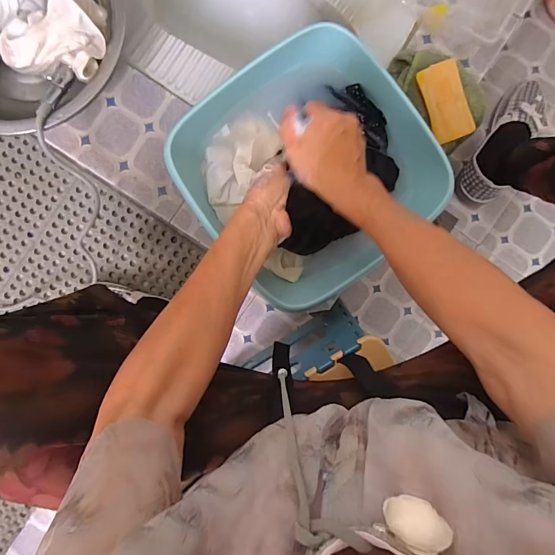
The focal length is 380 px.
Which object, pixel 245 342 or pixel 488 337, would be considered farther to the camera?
pixel 245 342

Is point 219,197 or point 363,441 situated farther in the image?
point 219,197

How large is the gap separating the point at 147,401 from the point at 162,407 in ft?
0.04

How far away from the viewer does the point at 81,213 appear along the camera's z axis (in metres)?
0.71

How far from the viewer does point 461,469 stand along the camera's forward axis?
0.22 meters

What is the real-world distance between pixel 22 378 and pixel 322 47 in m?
0.53

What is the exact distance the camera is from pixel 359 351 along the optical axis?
1.761 ft

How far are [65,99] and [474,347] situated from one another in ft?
1.93

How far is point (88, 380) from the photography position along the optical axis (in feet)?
1.15

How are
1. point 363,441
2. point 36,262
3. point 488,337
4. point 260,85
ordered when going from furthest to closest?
point 36,262
point 260,85
point 488,337
point 363,441

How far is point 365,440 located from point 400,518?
0.214 ft

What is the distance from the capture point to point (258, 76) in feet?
1.74

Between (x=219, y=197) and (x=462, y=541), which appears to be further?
(x=219, y=197)

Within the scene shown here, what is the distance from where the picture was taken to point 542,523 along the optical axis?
20.1cm

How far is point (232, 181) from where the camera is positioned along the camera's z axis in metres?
0.56

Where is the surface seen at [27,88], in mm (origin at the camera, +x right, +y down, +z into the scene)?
(-383, -291, 553)

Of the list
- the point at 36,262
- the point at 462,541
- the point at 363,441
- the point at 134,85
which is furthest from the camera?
the point at 36,262

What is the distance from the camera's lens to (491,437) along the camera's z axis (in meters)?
0.32

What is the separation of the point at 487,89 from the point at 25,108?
0.82 metres

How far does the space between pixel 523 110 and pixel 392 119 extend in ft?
0.98

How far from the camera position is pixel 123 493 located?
23.4 cm

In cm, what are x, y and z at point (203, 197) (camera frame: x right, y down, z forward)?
(-10.9, -11.9, 54.7)

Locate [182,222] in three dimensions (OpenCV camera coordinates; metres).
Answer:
(-0.157, -0.092, 0.616)
